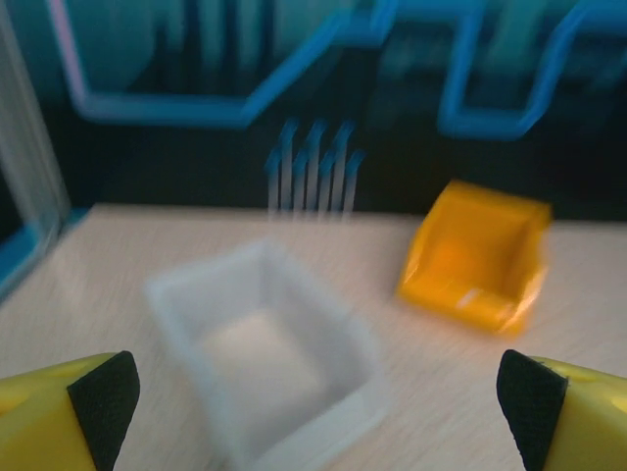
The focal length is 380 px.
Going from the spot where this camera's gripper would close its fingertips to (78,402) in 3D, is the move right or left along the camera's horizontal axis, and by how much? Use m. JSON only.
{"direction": "left", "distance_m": 0.046}

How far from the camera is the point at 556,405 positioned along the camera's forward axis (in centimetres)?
7.2

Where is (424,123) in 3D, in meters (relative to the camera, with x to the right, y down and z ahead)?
(0.149, -0.149, 0.508)

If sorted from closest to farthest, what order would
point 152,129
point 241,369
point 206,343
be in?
point 241,369, point 206,343, point 152,129

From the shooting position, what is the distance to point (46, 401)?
2.59 inches

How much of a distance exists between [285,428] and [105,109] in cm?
44.7

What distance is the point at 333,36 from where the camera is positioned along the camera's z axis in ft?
1.489

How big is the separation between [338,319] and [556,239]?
427 millimetres

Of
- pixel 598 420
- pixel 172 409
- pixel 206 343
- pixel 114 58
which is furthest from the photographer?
pixel 114 58

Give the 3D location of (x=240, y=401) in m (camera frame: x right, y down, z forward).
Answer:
(-0.059, 0.134, 0.305)

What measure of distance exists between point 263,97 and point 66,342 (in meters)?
0.349

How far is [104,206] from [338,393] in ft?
1.455

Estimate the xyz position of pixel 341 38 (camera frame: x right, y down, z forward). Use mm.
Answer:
(34, -235, 455)

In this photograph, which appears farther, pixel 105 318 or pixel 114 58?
pixel 114 58

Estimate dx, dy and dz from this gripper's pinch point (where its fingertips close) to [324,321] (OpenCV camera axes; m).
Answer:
(0.008, 0.035, 0.214)

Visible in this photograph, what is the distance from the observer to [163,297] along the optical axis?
0.310 meters

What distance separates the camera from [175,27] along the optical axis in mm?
446

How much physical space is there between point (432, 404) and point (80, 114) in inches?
20.94

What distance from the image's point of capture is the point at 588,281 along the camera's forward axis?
1.536ft

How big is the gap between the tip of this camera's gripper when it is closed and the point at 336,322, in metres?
0.202

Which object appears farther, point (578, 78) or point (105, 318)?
point (578, 78)

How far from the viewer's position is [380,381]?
0.280 m

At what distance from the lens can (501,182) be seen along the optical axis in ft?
1.818

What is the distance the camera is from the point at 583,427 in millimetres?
66

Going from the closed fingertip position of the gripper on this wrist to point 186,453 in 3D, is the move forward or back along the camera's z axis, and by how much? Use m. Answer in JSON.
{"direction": "forward", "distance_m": 0.175}

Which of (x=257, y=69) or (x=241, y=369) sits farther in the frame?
(x=257, y=69)

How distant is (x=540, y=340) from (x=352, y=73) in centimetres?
36.9
